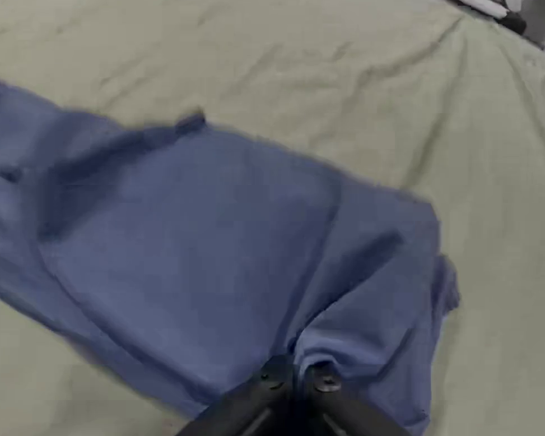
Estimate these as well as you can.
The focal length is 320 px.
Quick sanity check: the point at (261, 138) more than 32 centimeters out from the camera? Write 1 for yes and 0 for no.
0
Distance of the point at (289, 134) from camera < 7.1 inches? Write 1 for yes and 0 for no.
0
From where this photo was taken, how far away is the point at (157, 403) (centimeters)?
It's 12.0 centimeters away.
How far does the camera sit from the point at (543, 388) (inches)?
Roughly 5.3 inches from the viewpoint.
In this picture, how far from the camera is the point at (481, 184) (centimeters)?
Its depth is about 23.3 centimeters.
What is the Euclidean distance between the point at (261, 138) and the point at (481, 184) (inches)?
7.4 inches or so.
